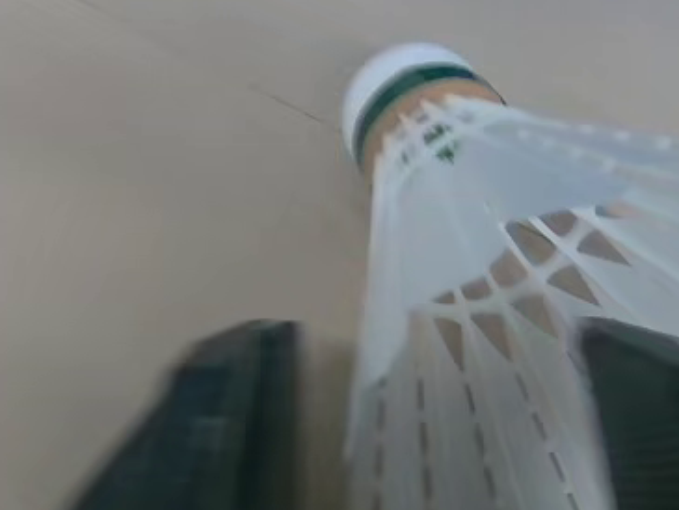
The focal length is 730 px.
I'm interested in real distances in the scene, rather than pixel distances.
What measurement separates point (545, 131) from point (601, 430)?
5.4 cm

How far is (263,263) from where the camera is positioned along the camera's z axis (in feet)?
0.404

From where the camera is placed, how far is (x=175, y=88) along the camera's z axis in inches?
5.73

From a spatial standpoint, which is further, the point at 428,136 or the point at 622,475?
the point at 428,136

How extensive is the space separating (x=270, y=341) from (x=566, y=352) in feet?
0.193

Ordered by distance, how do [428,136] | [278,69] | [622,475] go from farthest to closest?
[278,69] → [428,136] → [622,475]

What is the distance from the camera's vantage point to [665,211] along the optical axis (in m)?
0.127

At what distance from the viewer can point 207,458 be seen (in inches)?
2.57

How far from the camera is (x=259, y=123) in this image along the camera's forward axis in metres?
0.143

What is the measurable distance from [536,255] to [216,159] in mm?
61

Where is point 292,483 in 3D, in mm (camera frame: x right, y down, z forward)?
(-5, 26, 84)

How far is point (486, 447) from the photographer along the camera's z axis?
0.108 meters

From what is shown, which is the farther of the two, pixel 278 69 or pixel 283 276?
pixel 278 69

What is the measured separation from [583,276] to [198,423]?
84 millimetres

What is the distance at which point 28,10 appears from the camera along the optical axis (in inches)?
6.08

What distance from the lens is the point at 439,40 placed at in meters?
0.164

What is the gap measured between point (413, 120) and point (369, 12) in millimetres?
54

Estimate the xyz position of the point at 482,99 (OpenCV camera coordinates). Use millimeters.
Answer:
(25, -27, 126)

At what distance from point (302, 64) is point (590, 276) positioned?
0.073 m

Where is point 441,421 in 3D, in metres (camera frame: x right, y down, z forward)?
(0.016, 0.025, 0.110)

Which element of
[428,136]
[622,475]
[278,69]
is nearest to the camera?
[622,475]

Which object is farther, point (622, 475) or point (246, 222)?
point (246, 222)

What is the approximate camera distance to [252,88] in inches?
5.84
